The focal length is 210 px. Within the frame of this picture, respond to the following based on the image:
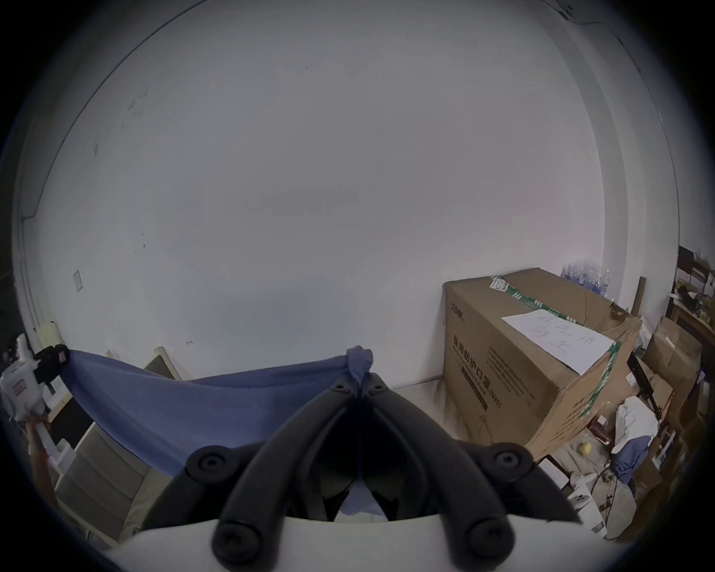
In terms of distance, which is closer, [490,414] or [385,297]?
[490,414]

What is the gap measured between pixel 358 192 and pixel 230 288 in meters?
0.626

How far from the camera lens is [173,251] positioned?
2.313 feet

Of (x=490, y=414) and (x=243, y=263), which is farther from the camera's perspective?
(x=243, y=263)

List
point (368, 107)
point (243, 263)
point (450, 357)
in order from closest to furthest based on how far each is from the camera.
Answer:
point (368, 107), point (243, 263), point (450, 357)

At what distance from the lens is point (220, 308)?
2.631ft

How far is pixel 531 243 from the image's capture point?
0.748m

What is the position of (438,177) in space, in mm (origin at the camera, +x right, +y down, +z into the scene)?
(296, -394, 669)

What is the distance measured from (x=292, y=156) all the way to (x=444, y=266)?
2.276 feet

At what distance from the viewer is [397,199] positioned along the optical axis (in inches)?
27.38

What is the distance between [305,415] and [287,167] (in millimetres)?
771

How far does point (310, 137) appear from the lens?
61.2 cm

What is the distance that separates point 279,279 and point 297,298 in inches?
3.98

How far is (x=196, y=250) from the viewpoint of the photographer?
2.345 feet

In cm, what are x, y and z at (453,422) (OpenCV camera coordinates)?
(38.9, 55.1, 68.7)

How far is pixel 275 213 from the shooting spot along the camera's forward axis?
2.278 ft

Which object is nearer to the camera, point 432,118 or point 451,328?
point 432,118

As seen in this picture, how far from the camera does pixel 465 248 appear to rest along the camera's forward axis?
2.493 ft

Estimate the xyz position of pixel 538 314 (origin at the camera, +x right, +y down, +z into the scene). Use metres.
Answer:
(0.531, 0.082, 0.471)

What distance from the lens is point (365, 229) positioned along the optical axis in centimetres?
72.9

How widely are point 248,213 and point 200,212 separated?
0.752 ft

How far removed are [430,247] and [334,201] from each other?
0.388 metres

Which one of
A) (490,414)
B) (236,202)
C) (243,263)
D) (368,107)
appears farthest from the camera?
(243,263)
